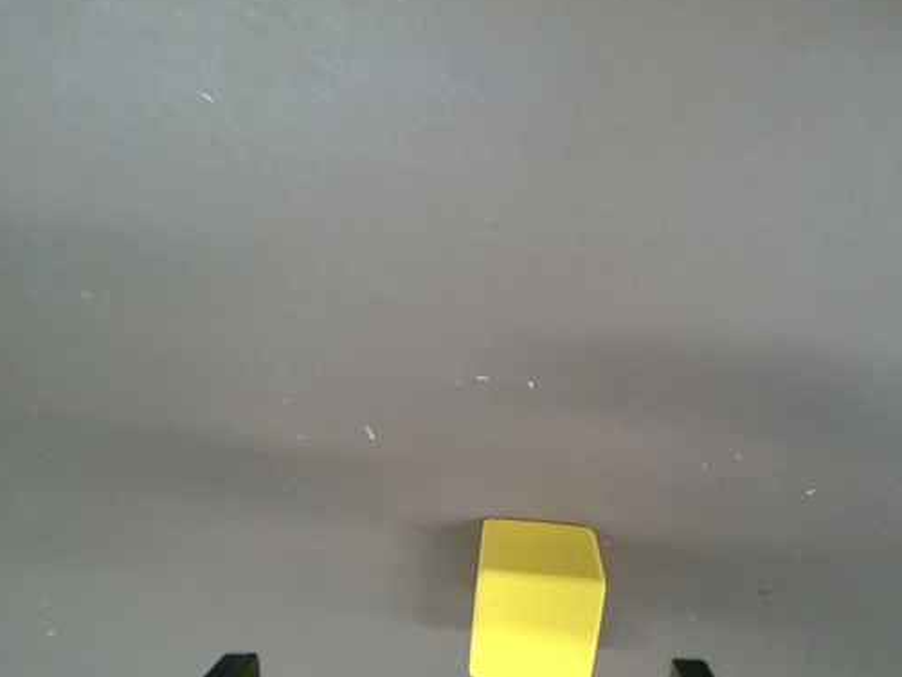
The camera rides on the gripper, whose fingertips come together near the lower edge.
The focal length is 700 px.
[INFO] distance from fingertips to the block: 10.7 centimeters.
